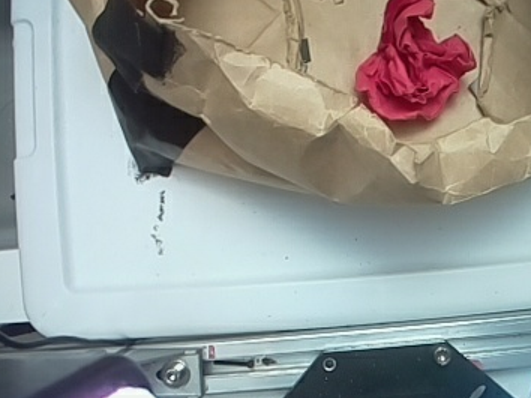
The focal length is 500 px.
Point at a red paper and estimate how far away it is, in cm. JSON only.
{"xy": [414, 57], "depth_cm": 25.0}
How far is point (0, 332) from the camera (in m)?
0.279
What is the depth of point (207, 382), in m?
0.273
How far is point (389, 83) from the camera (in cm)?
25.5
